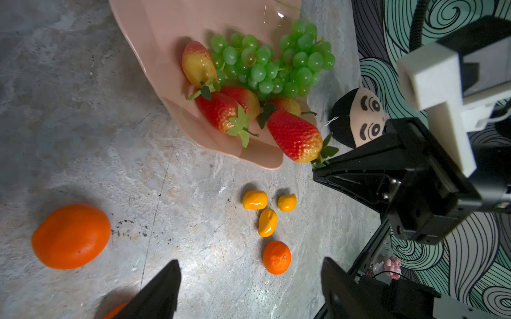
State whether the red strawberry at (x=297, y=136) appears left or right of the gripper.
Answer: right
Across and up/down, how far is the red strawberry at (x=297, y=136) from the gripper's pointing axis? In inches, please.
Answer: right by 1.7 and up by 1.2
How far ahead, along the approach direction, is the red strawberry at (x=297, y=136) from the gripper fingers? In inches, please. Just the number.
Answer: 4.1
